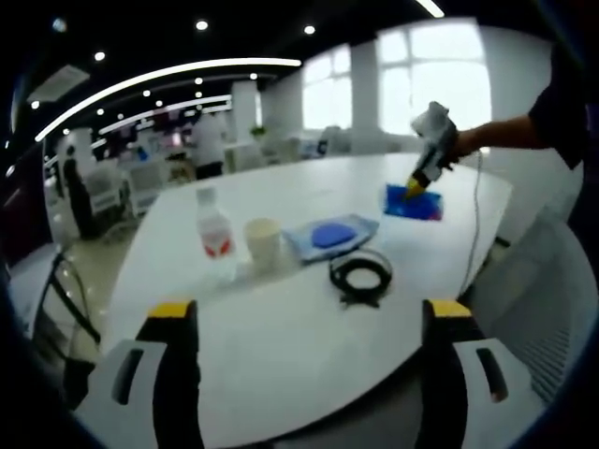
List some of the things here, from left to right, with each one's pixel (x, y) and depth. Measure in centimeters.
- white chair: [146, 180], 170.6 cm
- clear plastic bottle: [214, 229], 28.4 cm
- white chair: [248, 157], 310.1 cm
- green potted plant: [257, 132], 354.0 cm
- beige cup: [262, 236], 32.4 cm
- white chair: [269, 147], 307.4 cm
- white chair: [289, 150], 331.0 cm
- white chair: [333, 141], 246.0 cm
- black ring: [340, 267], 36.2 cm
- white chair: [373, 141], 185.1 cm

